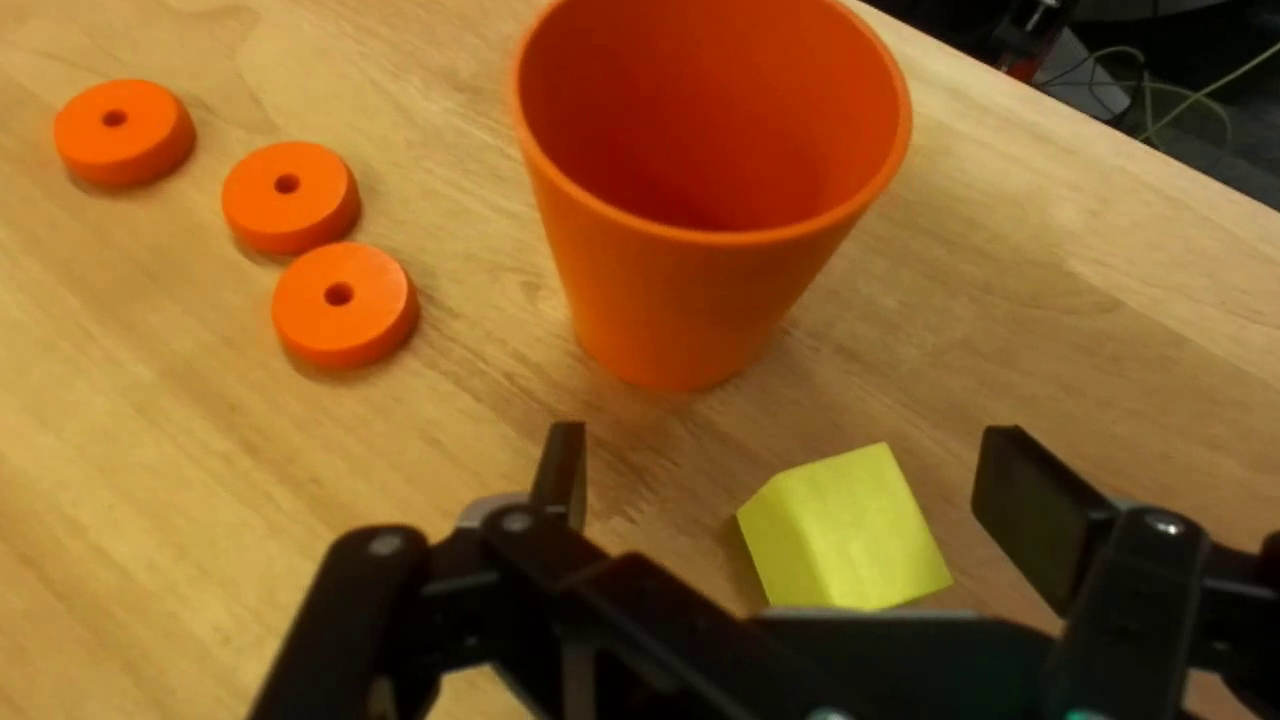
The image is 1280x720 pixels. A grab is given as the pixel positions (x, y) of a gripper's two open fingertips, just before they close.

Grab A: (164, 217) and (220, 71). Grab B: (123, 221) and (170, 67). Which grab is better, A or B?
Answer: B

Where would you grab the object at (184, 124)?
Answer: [[32, 185], [220, 98]]

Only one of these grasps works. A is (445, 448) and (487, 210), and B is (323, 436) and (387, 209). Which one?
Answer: B

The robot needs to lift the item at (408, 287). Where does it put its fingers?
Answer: [[304, 433], [388, 211]]

